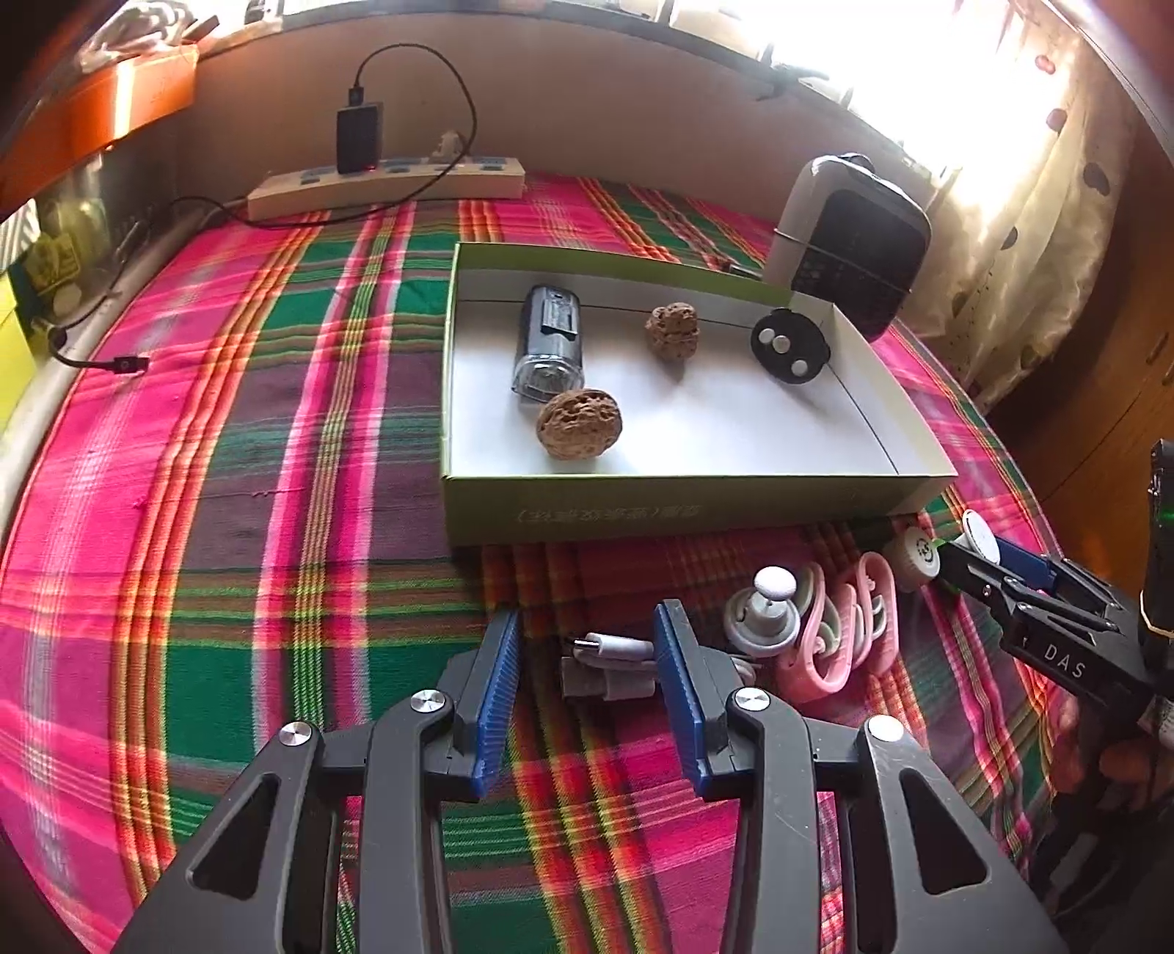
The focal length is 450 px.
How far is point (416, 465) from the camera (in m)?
0.152
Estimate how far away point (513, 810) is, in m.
0.097
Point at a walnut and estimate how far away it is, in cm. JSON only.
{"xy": [580, 425], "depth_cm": 14.8}
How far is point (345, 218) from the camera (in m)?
0.267
